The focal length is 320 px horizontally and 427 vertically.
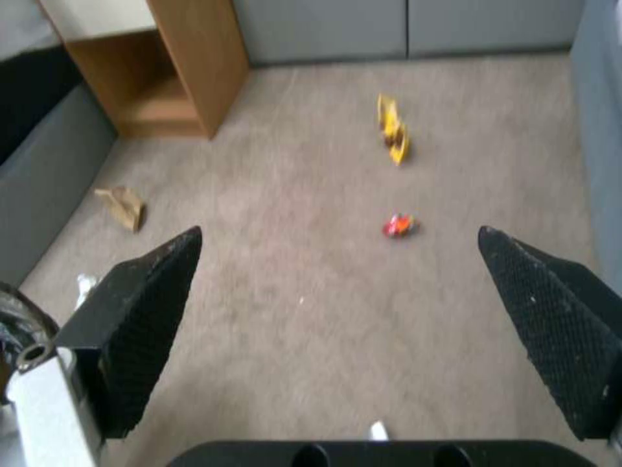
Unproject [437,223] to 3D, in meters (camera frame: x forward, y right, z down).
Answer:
(0.666, 0.266, -0.015)

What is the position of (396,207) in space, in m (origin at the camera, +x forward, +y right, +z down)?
(0.712, 0.192, -0.043)

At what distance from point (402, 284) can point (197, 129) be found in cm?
77.9

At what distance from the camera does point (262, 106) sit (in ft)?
3.442

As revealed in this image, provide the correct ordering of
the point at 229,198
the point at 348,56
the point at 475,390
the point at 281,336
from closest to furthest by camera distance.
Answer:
the point at 475,390 < the point at 281,336 < the point at 229,198 < the point at 348,56

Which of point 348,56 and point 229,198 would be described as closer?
point 229,198

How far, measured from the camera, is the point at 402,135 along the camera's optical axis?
776mm

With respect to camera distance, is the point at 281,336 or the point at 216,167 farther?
the point at 216,167

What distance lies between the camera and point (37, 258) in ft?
3.015

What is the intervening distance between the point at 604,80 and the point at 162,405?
2.941 ft

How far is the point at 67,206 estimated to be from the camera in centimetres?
98.1

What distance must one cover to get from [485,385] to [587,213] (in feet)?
1.111

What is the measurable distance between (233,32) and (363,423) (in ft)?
3.284

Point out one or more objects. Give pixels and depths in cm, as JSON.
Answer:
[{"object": "red wrapper", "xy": [399, 224], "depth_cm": 66.4}]

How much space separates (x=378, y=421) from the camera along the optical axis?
1.619 ft

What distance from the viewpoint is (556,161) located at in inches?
26.70

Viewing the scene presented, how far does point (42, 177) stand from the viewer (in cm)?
91.5

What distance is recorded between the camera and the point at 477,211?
2.159ft
